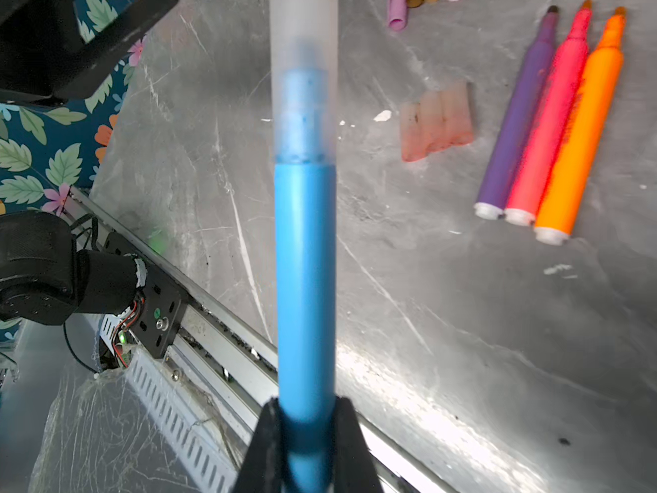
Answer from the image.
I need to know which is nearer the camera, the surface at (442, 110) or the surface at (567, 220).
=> The surface at (567, 220).
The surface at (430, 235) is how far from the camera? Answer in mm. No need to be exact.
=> 224mm.
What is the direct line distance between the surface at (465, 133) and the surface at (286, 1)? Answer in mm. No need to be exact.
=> 175mm.
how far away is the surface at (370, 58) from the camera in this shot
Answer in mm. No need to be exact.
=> 272mm.
